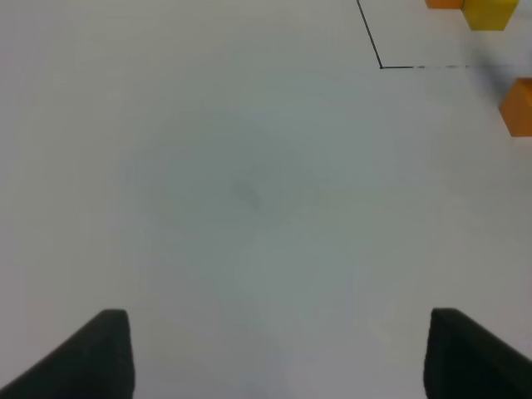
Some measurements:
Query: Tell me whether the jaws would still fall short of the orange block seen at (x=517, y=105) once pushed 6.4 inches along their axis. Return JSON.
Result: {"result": true}
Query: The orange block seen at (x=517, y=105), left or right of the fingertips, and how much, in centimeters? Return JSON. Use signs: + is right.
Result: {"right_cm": 22.5}
